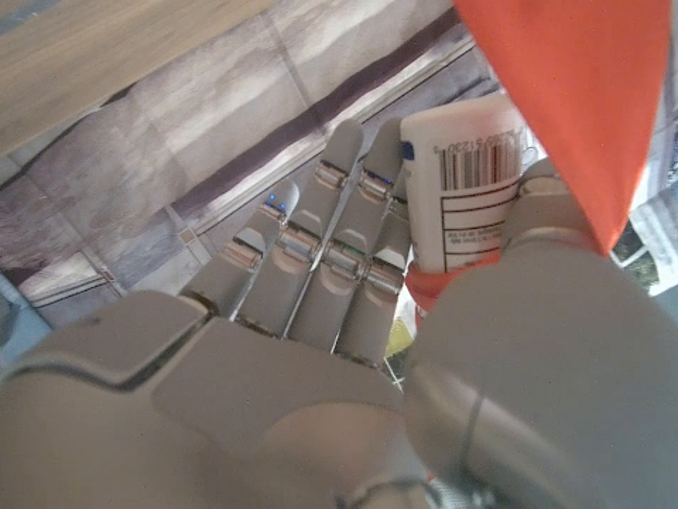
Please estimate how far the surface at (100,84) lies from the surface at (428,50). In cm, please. 50.7
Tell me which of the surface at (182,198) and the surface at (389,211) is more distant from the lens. surface at (182,198)
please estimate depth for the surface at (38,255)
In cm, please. 53.4
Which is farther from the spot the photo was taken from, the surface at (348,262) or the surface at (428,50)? surface at (428,50)
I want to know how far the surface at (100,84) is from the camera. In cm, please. 42.7
